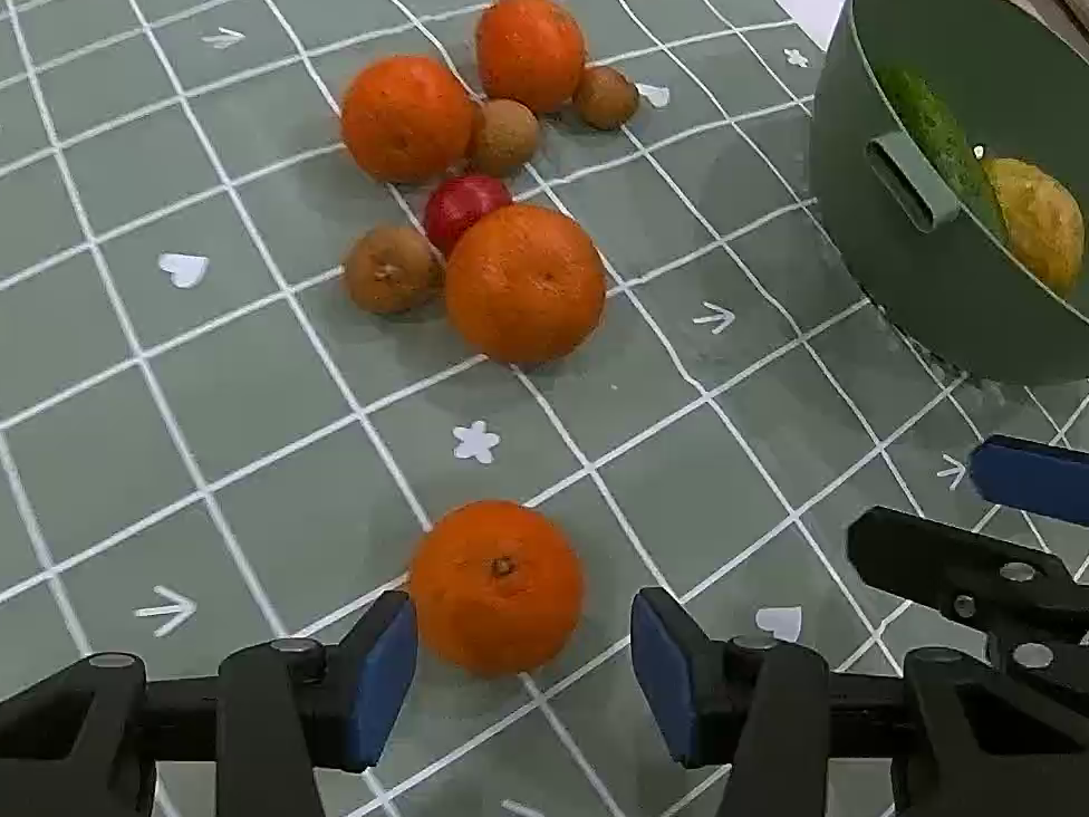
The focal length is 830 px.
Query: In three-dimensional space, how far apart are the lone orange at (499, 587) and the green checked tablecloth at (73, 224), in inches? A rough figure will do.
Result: about 7 inches
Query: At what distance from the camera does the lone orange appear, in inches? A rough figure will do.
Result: about 7 inches
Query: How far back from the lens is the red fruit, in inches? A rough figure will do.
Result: about 10 inches
